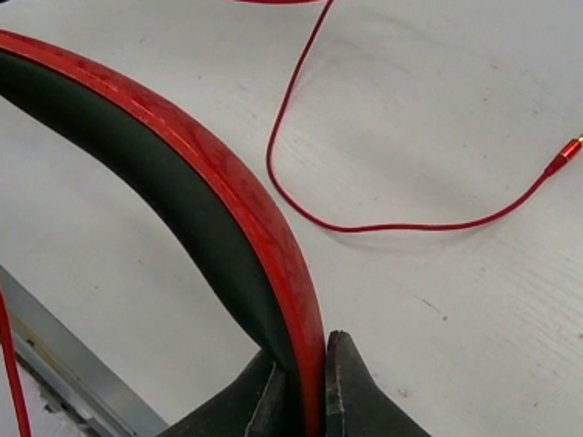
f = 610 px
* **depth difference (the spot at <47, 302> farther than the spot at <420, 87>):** 65 mm
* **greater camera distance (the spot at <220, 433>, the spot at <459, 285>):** The spot at <459, 285>
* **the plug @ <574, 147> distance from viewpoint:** 336 mm
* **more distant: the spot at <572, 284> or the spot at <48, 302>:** The spot at <48, 302>
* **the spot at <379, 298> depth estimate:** 355 mm
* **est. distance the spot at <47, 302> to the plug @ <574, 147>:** 369 mm
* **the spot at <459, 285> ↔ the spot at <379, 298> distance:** 48 mm
